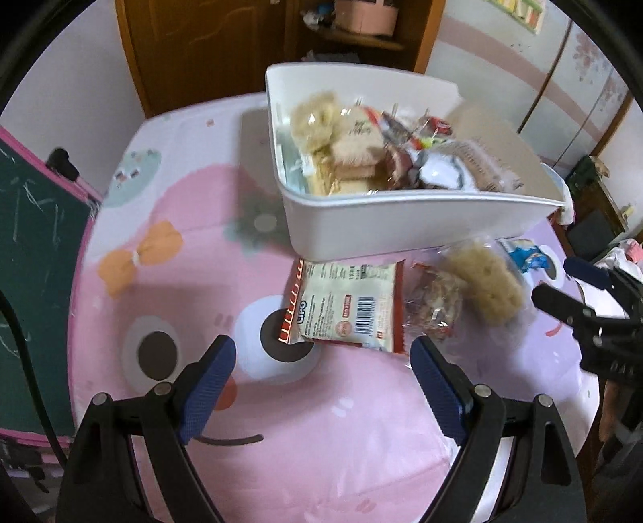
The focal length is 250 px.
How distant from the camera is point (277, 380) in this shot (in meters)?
0.165

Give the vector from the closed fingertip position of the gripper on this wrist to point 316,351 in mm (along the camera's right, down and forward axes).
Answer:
(-2, 23, 46)

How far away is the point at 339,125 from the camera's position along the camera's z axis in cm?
21.1

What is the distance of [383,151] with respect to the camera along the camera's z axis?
20.3cm

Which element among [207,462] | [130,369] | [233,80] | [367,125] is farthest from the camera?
[233,80]

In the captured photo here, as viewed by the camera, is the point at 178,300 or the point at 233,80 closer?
the point at 178,300

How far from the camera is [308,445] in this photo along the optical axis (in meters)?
0.146

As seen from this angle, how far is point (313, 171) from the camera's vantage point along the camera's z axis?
21.4cm

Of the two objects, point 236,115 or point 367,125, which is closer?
point 367,125

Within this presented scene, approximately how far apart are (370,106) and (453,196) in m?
0.249

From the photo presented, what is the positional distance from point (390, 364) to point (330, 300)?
0.069m

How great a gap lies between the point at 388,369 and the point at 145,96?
5.421 feet

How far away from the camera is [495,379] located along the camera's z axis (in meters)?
0.169

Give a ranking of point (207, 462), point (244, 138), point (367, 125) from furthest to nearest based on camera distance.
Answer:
point (244, 138), point (367, 125), point (207, 462)

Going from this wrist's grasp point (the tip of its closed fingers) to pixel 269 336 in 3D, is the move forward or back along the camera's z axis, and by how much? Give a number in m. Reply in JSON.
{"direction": "forward", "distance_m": 0.049}

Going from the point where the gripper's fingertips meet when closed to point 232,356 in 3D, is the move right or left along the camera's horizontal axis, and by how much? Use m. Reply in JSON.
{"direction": "left", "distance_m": 0.040}

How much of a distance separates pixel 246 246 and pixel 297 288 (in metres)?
0.065

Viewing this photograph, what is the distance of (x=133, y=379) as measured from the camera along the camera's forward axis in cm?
15.1

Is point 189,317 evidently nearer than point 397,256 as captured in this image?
Yes

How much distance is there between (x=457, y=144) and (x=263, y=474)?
369 mm

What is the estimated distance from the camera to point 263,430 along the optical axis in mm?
149

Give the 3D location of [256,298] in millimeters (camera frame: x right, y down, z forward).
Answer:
(-50, 20, 191)

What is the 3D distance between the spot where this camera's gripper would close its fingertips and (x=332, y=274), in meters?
0.064

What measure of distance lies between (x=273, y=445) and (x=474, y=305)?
204 mm

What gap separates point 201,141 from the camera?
10.87 inches

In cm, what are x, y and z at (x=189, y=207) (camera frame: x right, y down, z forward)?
(-13.6, -6.8, 22.6)

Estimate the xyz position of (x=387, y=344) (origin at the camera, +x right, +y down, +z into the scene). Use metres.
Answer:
(0.044, 0.046, 0.151)
